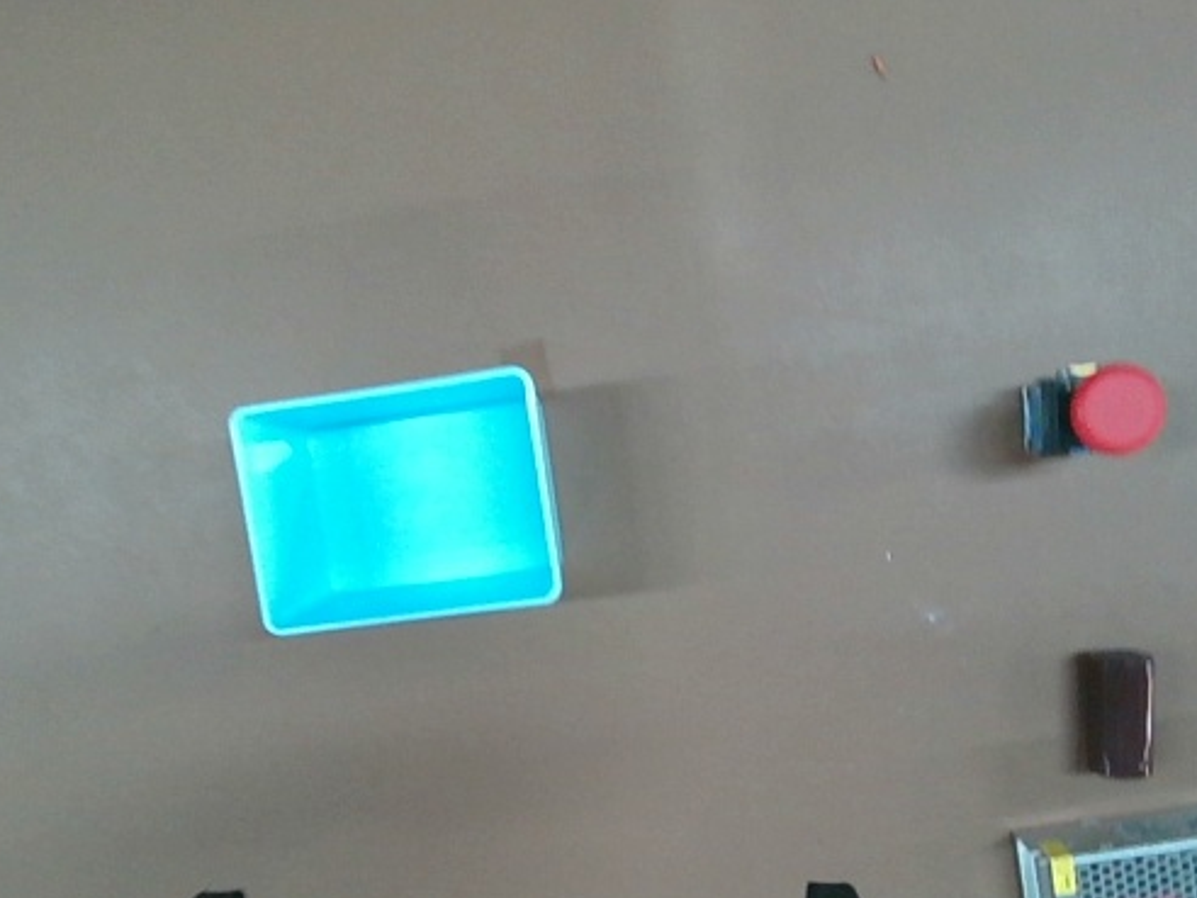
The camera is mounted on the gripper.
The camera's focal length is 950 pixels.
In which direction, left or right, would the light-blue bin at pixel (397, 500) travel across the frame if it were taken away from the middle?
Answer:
left
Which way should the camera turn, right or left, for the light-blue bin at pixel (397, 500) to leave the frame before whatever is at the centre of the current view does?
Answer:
right
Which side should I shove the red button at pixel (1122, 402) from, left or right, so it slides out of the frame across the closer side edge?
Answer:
left
